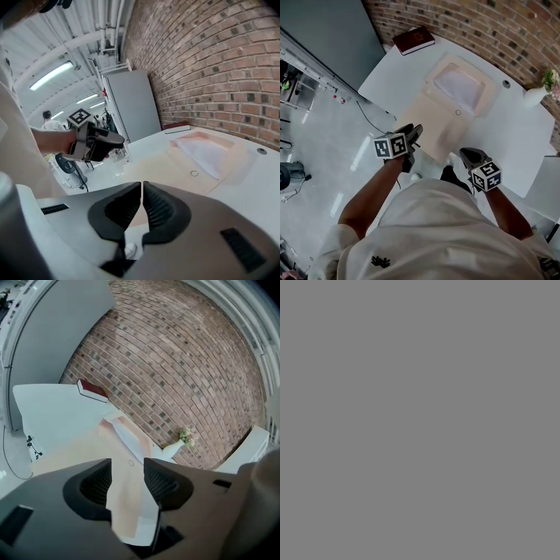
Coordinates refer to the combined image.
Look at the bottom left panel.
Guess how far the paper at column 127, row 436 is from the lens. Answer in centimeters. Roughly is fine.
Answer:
Around 51 centimeters
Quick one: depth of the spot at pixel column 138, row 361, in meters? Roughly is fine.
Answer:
Around 0.62 meters
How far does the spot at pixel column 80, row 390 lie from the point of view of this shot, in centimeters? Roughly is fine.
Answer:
Around 45 centimeters
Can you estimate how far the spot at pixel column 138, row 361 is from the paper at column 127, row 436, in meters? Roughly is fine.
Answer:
Around 0.61 meters
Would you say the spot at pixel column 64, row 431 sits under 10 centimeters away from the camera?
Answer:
No
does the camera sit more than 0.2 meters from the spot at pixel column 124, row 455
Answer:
Yes
